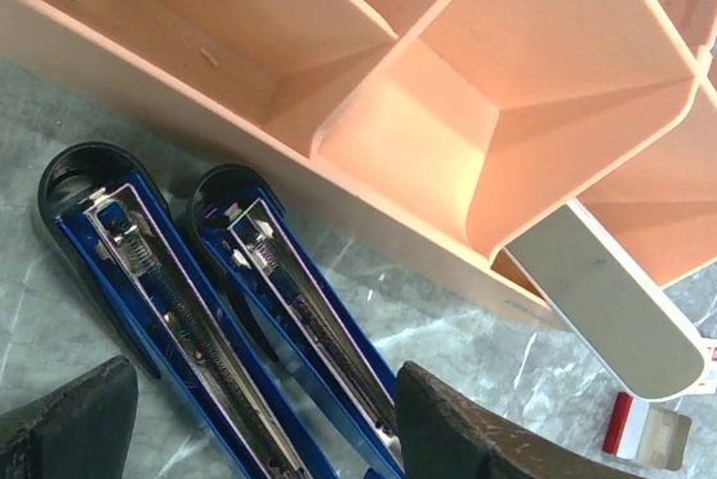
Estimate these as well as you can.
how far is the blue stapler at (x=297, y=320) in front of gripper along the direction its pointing I'd say 21 mm.
